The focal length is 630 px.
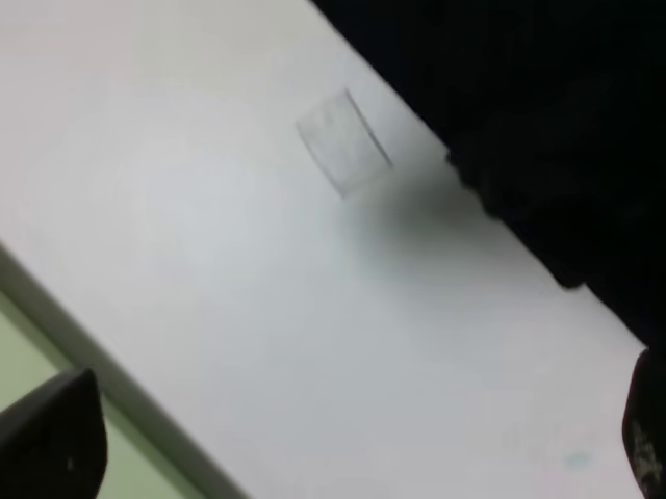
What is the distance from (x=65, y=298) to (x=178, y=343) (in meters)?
0.044

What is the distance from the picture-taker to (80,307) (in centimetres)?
23.0

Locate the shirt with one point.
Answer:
(542,115)

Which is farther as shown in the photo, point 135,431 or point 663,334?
point 135,431

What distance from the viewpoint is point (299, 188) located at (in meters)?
0.204

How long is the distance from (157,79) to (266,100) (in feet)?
0.118

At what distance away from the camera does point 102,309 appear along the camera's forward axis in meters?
0.228

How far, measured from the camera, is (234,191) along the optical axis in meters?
0.208

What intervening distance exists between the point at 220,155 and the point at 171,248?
38 mm

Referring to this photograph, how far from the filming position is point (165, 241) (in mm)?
217

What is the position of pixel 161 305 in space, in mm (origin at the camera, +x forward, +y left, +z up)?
(224, 60, -21)

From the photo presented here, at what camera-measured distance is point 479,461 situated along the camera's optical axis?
0.219 meters

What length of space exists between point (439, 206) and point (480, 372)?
0.190 ft

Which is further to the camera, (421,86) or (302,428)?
(302,428)

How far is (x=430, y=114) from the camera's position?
18.6 centimetres

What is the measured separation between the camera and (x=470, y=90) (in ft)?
0.588

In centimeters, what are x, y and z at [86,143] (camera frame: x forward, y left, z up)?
(21.2, 8.2, 3.4)
